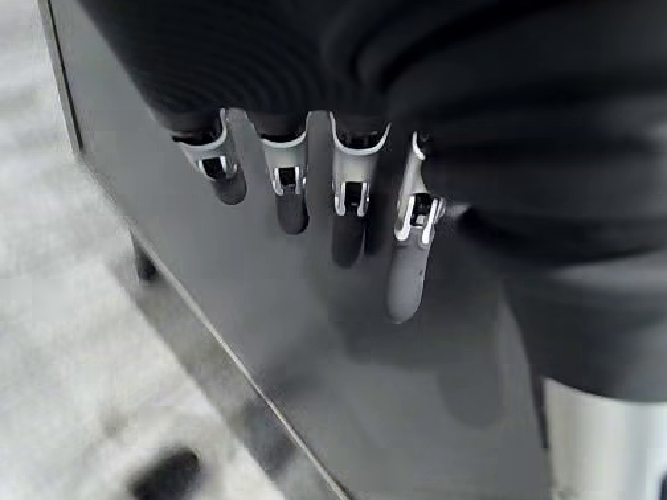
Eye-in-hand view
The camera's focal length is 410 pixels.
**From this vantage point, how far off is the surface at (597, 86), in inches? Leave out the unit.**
1.8

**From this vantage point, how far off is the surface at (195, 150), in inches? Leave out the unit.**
5.4

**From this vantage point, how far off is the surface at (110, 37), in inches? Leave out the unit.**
2.8

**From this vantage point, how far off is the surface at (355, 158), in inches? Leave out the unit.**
5.2

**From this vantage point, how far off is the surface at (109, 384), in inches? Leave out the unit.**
21.4

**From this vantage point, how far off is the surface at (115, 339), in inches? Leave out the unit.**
22.5

